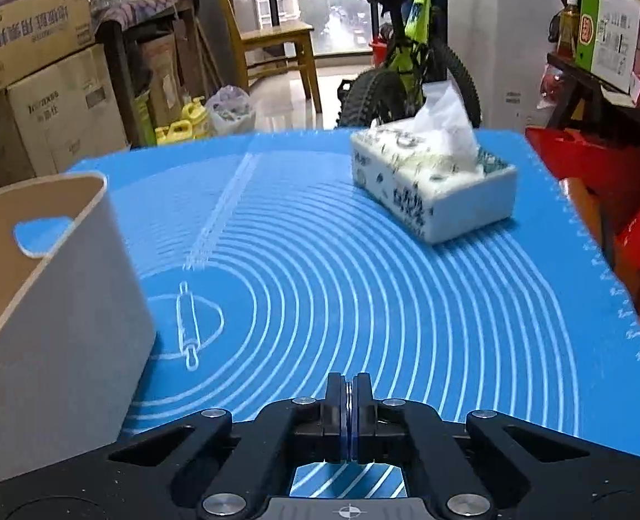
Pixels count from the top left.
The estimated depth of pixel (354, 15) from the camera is 106.3 inches.
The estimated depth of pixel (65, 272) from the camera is 6.5 inches.
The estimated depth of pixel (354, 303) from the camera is 11.0 inches.
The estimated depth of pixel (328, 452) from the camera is 3.8 inches.
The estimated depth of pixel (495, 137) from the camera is 18.9 inches.
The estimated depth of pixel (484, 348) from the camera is 9.2 inches.
